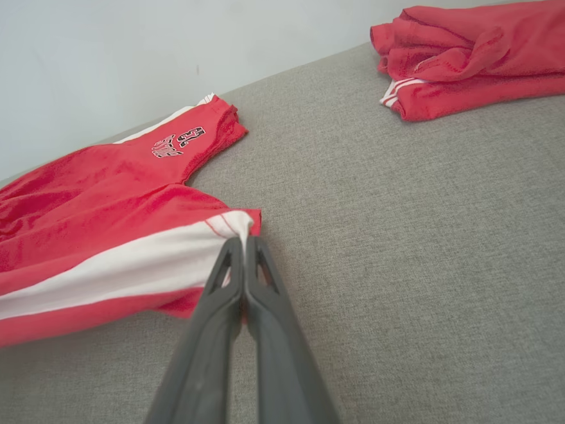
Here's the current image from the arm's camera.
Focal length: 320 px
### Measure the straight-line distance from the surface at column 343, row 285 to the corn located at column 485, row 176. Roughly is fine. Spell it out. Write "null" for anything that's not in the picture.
null

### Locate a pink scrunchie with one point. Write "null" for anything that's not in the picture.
null

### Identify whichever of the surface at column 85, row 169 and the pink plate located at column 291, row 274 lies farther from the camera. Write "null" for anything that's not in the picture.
null

